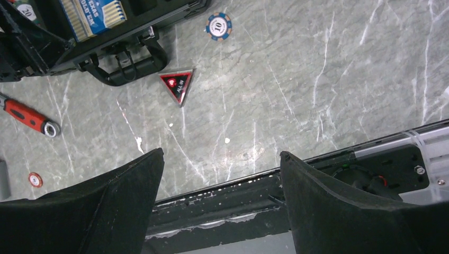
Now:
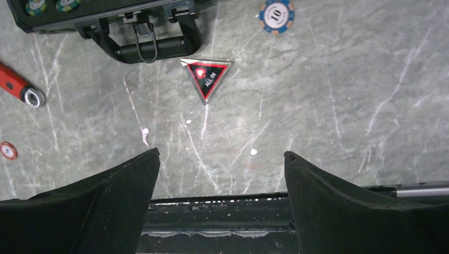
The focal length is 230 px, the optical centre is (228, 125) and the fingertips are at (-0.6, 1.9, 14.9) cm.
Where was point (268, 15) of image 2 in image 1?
[212, 27]
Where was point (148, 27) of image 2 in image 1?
[126, 54]
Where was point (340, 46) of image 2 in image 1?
[272, 39]
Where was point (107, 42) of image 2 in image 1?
[99, 71]
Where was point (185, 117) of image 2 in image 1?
[167, 121]
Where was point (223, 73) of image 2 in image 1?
[188, 79]
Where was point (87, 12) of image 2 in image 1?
[80, 51]
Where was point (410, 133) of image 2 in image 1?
[347, 98]
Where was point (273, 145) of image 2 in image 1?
[241, 131]
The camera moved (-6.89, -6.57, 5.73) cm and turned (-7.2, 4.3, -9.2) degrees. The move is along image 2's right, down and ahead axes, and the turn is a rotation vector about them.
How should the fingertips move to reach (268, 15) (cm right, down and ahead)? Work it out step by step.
Match in image 1: (212, 27)
Lens distortion: small
With the camera's turn undone = (212, 27) rotated by (7.2, -4.3, 9.2) degrees = (212, -13)
Parallax in x = 212 - 268 = -56 px
Pixels from centre = 212 - 228 = -16 px
Depth = (focal length · move right - pixels from centre · move ahead) / parallax = (230 · (-6.89) - (-16) · 5.73) / (-56) = (-1584.7 - (-91.68)) / (-56) = -1493.02 / (-56) = 26.7 cm
Right of the camera ≈ 4.6 cm
Down from the camera ≈ -12.9 cm
Offset = (right, down, depth) - fingertips = (4.6, -12.9, 26.7) - (-0.6, 1.9, 14.9) = (5.2, -14.8, 11.8) cm
Between the fingers? no
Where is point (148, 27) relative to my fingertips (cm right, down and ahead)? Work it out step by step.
Match in image 1: (126, 54)
Lens distortion: small
With the camera's turn undone = (126, 54) rotated by (7.2, -4.3, 9.2) degrees = (115, -1)
Parallax in x = 115 - 148 = -33 px
Pixels from centre = 115 - 228 = -113 px
Depth = (focal length · move right - pixels from centre · move ahead) / parallax = (230 · (-6.89) - (-113) · 5.73) / (-33) = (-1584.7 - (-647.49)) / (-33) = -937.21 / (-33) = 28.4 cm
Right of the camera ≈ -9.9 cm
Down from the camera ≈ -12.2 cm
Offset = (right, down, depth) - fingertips = (-9.9, -12.2, 28.4) - (-0.6, 1.9, 14.9) = (-9.3, -14.1, 13.5) cm
Between the fingers? no
